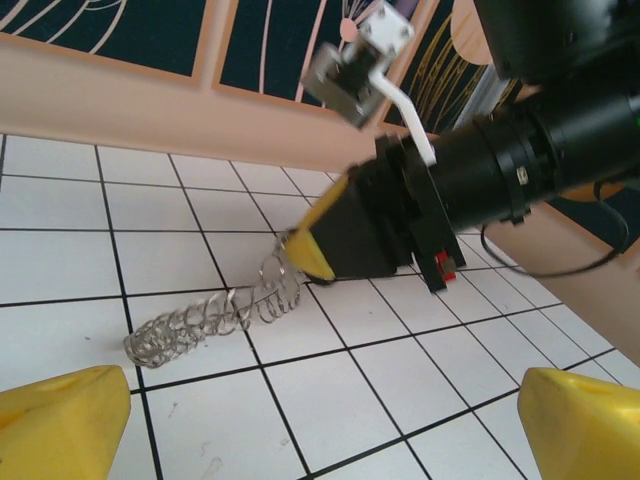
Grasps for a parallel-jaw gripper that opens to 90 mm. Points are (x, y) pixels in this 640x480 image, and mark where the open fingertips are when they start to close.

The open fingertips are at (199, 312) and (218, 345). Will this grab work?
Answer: Yes

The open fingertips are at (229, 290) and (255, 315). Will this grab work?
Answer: No

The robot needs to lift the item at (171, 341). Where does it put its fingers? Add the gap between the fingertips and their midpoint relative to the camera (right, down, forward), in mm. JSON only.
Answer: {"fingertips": [[183, 302], [216, 348]], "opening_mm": 60, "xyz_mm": [-108, 75, 360]}

